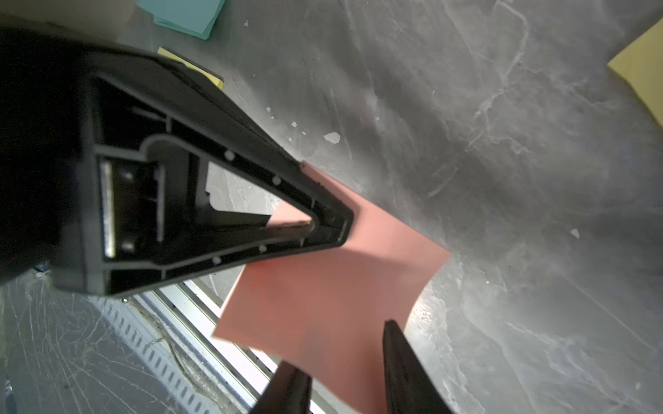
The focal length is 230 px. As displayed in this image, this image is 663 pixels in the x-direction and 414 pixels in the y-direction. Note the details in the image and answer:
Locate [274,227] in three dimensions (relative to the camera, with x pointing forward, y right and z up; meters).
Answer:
(0.089, -0.025, -0.009)

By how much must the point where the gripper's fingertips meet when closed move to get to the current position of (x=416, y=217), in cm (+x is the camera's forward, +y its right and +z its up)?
(8.0, 5.7, 4.0)

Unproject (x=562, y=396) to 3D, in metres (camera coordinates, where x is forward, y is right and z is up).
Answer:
(0.160, 0.154, -0.126)

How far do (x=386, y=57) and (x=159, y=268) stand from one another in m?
0.18

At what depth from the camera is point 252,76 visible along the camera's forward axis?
202 mm

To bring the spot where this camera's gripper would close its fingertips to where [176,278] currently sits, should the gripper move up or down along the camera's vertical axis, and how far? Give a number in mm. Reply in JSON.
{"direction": "up", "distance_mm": 27}

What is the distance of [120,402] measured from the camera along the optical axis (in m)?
0.30

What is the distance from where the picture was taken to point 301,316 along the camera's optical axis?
8.7cm

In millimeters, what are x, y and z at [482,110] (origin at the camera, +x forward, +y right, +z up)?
(156, 96, 57)

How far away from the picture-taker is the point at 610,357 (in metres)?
0.15

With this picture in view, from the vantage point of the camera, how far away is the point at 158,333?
0.27 metres

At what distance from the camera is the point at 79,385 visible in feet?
1.06

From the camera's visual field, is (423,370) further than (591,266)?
No

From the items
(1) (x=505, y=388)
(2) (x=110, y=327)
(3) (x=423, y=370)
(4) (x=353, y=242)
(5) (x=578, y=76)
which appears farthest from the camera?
(2) (x=110, y=327)

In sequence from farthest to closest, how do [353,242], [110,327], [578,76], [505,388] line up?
[110,327]
[505,388]
[578,76]
[353,242]

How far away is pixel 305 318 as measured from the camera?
8.7 cm

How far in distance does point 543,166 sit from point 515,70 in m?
0.06

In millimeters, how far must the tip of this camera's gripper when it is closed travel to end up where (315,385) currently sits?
166

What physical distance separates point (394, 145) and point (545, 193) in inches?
3.99

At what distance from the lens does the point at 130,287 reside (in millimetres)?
71

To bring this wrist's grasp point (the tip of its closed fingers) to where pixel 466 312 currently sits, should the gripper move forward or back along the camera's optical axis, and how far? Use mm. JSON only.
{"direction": "forward", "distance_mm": 77}

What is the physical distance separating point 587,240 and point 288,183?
0.622ft

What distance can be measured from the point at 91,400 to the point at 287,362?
0.46 metres

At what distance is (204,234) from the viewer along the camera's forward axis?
86 millimetres

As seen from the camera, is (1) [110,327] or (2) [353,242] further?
(1) [110,327]

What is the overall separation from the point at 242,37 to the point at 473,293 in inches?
10.60

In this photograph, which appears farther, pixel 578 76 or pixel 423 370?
pixel 578 76
